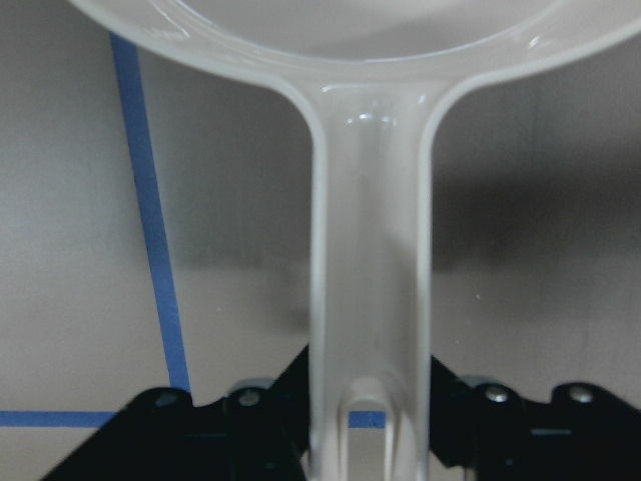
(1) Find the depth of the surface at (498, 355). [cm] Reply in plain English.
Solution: Looking through the camera, the surface at (498, 355) is about 21.4 cm away.
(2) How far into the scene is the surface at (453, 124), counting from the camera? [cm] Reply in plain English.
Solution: The camera is separated from the surface at (453, 124) by 18.5 cm.
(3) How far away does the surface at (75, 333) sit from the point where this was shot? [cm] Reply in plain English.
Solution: The estimated depth of the surface at (75, 333) from the camera is 22.0 cm.
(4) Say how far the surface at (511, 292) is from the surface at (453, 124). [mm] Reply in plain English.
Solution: As the crow flies, the surface at (511, 292) to the surface at (453, 124) is 77 mm.
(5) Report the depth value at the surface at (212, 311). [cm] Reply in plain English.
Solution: The camera sees the surface at (212, 311) at a depth of 21.4 cm.
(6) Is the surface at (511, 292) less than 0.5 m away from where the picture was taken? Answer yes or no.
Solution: yes
